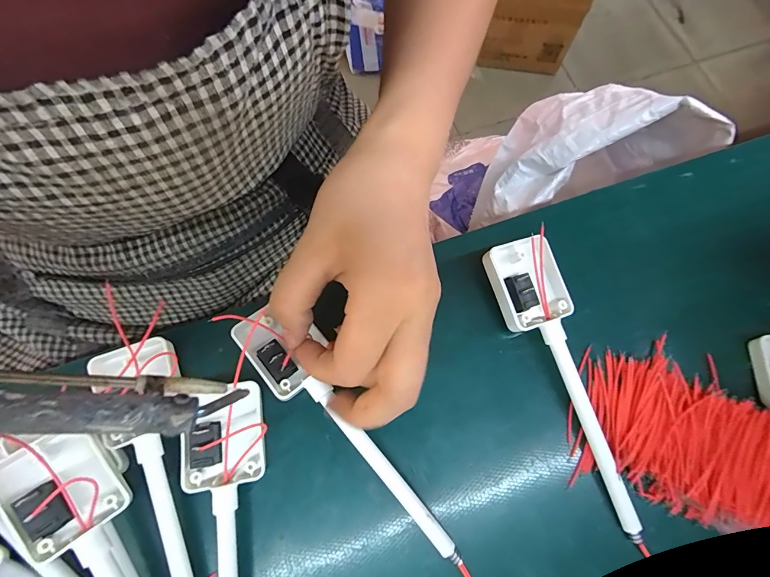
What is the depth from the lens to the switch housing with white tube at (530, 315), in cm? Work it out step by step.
Edges: (518, 239), (634, 539)
True span across the view ~ 16.7 cm
Span in pixels = sqrt((634 - 518)**2 + (539 - 239)**2) = 322 px
Focal length ~ 370 px
Depth = focal length * true span / span in pixels = 370 * 16.7 / 322 = 19.2 cm
